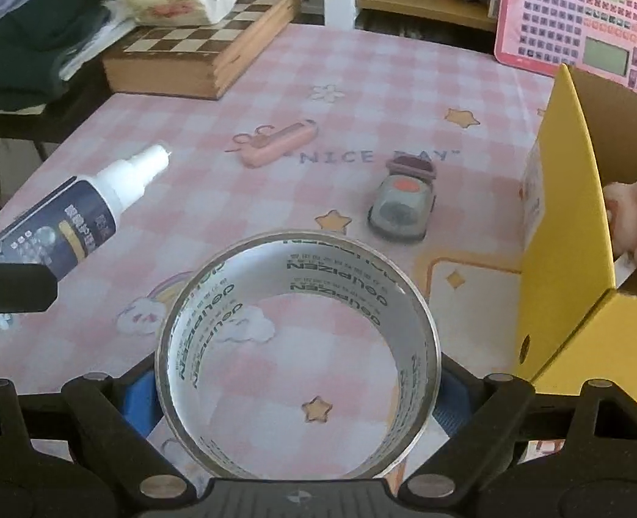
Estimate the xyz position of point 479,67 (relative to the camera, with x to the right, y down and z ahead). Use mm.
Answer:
(202, -236, 508)

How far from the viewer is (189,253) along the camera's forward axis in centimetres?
31.5

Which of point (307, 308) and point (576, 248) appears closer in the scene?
point (576, 248)

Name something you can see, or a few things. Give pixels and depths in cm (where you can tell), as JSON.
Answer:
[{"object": "small grey toy car", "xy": [402, 204], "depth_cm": 29.6}, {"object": "wooden chess box", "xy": [202, 52], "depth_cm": 42.1}, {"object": "pink keyboard toy", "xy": [601, 7], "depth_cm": 44.5}, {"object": "clear tape roll", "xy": [295, 364]}]

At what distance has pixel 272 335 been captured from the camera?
275mm

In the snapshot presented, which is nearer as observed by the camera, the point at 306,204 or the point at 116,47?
the point at 306,204

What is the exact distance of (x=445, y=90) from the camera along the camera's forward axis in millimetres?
467

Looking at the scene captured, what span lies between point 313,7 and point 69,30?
1.174ft

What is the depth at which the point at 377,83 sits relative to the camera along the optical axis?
47.0cm

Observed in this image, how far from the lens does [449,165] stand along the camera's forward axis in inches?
15.02

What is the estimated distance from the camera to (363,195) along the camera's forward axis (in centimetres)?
35.4

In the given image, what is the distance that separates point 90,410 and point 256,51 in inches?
19.94

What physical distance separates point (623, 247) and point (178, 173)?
35.7 centimetres

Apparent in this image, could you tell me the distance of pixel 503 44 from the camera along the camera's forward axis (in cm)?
50.4

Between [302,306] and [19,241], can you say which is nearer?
[19,241]

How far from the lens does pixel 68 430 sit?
7.5 centimetres

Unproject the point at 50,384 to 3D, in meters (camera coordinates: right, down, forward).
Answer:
(-0.168, 0.081, 0.246)

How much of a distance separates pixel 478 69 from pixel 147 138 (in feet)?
1.294
